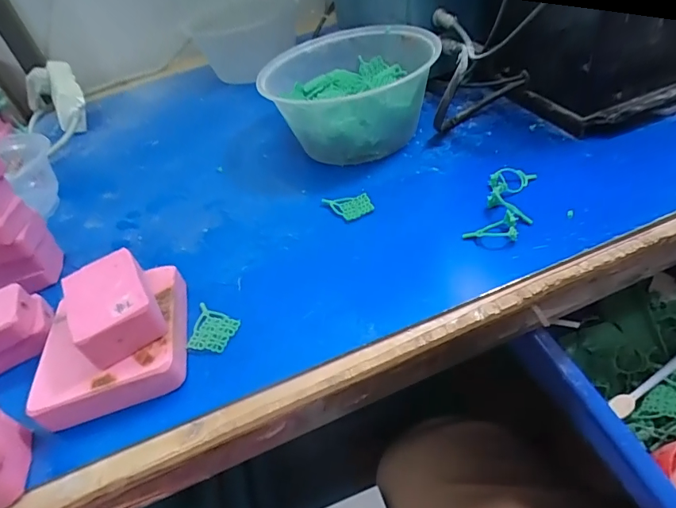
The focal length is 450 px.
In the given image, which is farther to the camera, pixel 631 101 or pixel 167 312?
pixel 631 101

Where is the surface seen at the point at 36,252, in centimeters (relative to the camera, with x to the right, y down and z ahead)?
(-24.1, -0.2, 35.7)

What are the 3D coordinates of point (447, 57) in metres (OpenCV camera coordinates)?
(0.107, -0.193, 0.440)

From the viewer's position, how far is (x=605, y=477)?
0.378 metres

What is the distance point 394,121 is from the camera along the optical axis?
393 millimetres

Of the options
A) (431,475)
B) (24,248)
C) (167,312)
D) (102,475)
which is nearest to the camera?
(102,475)

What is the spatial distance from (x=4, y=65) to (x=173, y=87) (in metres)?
0.249

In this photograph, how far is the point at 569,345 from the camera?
39.2cm

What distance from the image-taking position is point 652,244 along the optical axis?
290 mm

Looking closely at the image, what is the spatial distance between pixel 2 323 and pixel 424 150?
1.157ft

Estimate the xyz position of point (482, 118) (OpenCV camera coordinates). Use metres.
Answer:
(0.140, -0.130, 0.431)

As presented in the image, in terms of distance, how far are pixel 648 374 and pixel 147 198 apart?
47.1 cm

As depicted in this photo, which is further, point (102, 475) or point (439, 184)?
point (439, 184)

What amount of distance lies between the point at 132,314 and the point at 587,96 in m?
0.374

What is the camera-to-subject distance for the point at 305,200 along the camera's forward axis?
1.280 ft

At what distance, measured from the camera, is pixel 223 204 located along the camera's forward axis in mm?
413

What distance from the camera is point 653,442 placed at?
12.97 inches

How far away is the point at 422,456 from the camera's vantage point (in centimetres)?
40.5

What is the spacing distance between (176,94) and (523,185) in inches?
19.68

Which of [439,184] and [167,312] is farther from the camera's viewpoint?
[439,184]

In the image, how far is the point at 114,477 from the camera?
0.245m

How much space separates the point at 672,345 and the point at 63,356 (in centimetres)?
45.5

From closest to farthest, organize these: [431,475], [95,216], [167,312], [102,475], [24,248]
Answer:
[102,475] < [167,312] < [24,248] < [431,475] < [95,216]
